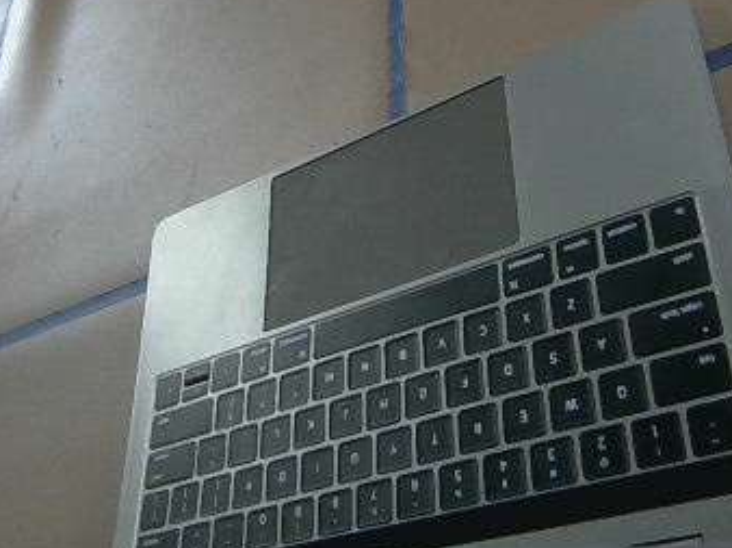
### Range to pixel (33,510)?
Approx. 534 mm.

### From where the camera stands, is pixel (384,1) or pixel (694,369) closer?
Pixel (694,369).

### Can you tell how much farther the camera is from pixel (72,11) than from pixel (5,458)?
Approx. 182 mm.

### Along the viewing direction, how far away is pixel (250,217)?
Approx. 504 mm.

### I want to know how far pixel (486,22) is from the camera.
Approx. 465 mm.

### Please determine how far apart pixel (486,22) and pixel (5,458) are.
Approx. 353 mm.

